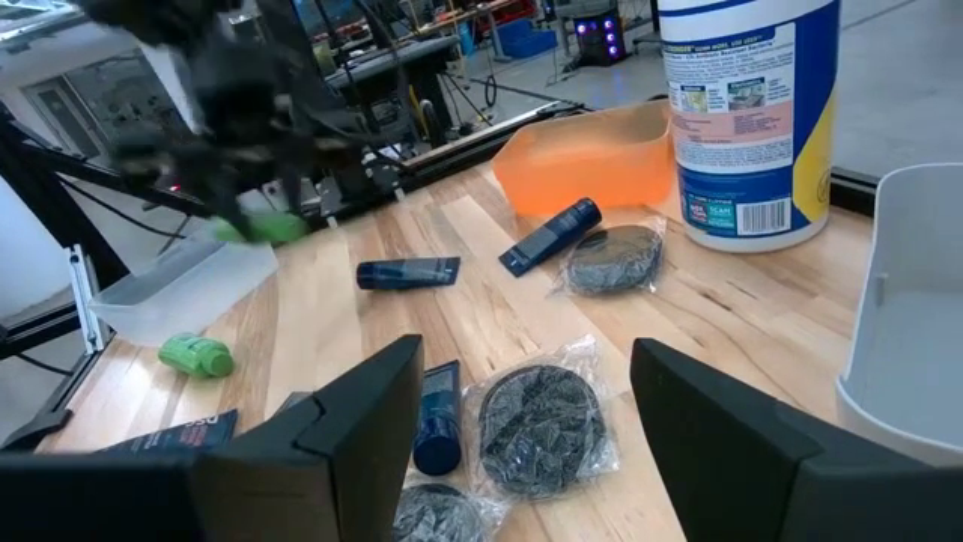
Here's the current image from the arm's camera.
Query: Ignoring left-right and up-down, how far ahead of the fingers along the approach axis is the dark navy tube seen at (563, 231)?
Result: about 35.0 cm
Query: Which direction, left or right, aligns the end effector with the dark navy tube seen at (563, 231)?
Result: right
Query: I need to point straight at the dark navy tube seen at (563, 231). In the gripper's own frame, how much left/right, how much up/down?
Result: 6.5 cm to the right; 6.8 cm down
